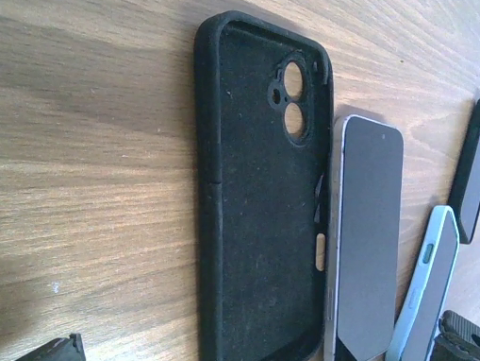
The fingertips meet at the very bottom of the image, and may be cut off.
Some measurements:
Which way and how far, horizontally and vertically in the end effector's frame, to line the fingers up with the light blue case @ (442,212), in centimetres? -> Right: 16.4 cm and down: 5.4 cm.
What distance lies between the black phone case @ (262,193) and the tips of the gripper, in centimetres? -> 7.9 cm.
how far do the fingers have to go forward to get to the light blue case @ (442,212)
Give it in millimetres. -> 220 mm.
